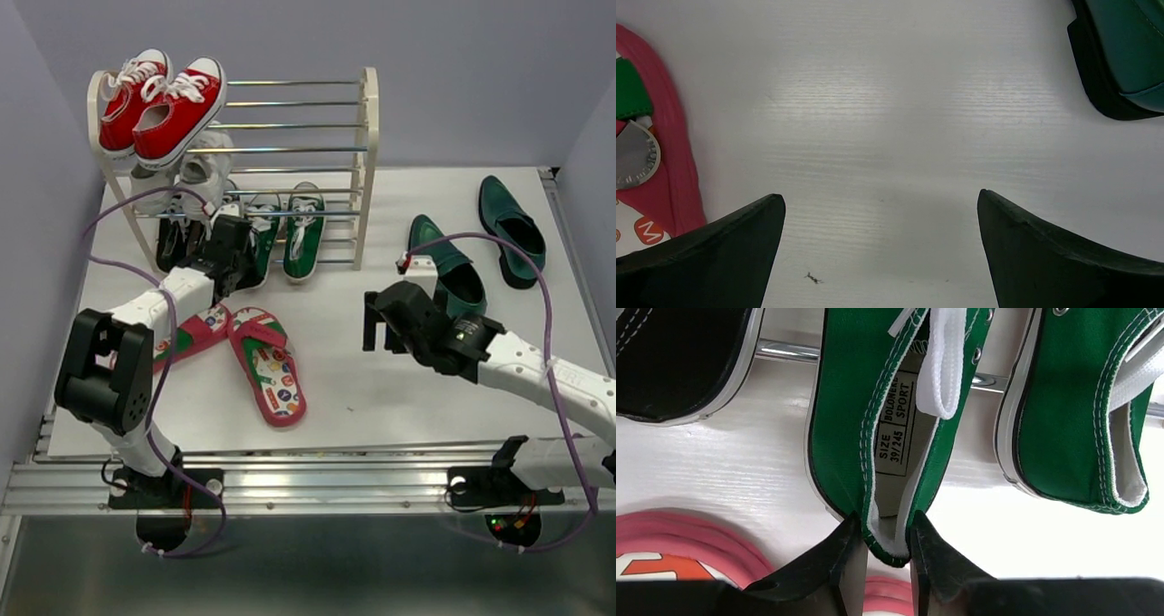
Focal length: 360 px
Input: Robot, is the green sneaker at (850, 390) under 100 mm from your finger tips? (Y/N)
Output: Y
